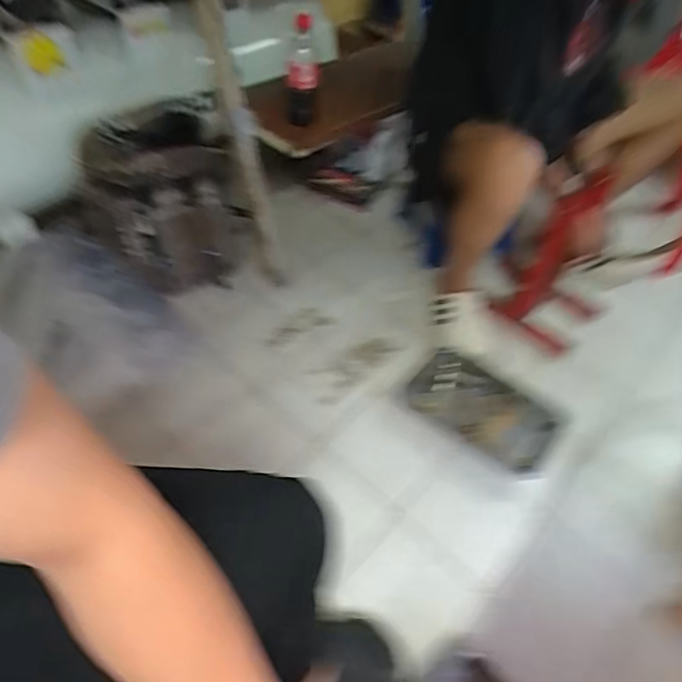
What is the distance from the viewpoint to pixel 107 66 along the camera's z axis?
40.09 inches

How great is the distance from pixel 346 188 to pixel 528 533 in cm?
103.5

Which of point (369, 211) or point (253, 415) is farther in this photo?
point (369, 211)

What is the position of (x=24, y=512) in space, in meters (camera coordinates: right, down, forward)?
(-0.156, 0.084, 0.252)

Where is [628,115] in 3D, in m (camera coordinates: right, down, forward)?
(0.583, -0.458, 1.040)

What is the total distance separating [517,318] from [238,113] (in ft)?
2.576

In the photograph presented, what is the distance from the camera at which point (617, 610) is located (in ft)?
2.750

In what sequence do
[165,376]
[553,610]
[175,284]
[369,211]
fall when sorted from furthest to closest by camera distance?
[369,211], [175,284], [165,376], [553,610]

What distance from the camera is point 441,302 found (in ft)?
3.935

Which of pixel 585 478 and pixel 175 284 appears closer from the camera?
pixel 585 478

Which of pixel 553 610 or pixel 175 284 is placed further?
pixel 175 284

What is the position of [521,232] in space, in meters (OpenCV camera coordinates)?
(0.437, -0.262, 1.238)

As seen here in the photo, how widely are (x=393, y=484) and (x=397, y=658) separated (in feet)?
0.924

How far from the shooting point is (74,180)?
102.1 cm

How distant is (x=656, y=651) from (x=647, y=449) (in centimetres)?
37.2

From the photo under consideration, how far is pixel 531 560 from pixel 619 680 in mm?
198

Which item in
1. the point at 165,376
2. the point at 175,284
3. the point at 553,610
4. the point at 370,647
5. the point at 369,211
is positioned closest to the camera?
the point at 370,647

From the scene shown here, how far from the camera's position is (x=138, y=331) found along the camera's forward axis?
1.015m

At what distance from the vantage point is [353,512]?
0.929 meters

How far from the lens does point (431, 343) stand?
3.870ft

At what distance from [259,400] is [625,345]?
838 millimetres

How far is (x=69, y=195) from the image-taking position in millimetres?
1055

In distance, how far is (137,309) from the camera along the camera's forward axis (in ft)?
3.264
